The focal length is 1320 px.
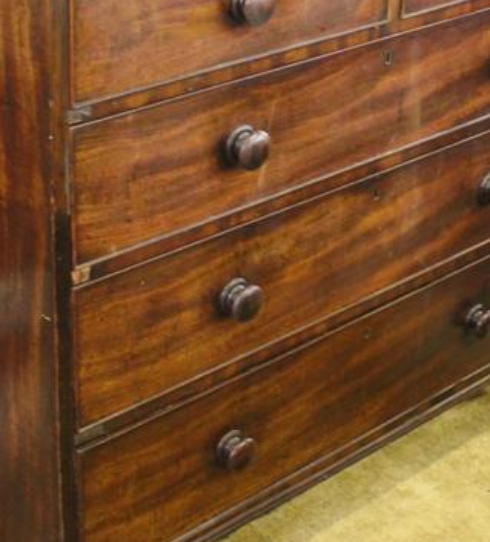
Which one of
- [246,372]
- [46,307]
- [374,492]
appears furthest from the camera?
[374,492]

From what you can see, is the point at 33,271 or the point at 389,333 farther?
the point at 389,333

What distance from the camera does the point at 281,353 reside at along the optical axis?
2.14 metres

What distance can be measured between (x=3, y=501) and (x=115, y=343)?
369mm

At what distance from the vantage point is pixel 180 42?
1719mm

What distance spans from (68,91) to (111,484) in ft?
2.08

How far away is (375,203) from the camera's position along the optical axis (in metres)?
2.17

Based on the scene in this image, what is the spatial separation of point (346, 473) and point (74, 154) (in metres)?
1.16

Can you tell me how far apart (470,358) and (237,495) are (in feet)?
2.06

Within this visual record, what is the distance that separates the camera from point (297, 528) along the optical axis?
2.44 meters

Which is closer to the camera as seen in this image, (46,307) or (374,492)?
(46,307)

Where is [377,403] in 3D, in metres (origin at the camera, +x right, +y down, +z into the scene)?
(0.24, 0.24, 2.40)

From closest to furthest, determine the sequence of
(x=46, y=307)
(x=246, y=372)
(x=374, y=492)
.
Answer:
(x=46, y=307) → (x=246, y=372) → (x=374, y=492)

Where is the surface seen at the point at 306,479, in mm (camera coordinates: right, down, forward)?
(107, 364, 2310)

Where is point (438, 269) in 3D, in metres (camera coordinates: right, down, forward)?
(0.35, 0.00, 2.37)

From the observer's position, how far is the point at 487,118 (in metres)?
2.30

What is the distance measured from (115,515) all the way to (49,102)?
2.24 ft

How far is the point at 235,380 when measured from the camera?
2071 mm

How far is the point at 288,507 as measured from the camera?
8.18 feet

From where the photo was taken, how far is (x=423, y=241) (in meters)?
2.30

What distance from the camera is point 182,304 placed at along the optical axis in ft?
6.29

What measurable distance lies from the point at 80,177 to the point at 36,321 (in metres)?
0.23
